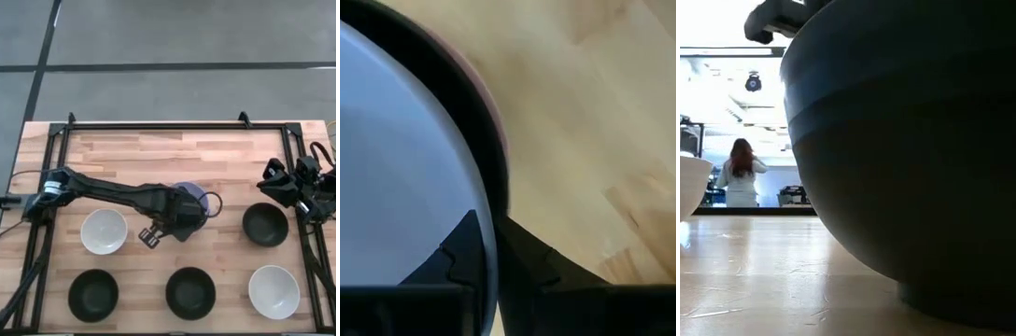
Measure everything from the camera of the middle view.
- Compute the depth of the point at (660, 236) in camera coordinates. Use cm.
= 24.1
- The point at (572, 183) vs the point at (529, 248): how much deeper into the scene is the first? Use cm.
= 15.3
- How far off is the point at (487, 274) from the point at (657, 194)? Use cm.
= 18.4
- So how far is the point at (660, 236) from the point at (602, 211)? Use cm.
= 4.7
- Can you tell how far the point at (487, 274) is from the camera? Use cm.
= 8.3
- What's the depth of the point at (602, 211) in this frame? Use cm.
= 23.5
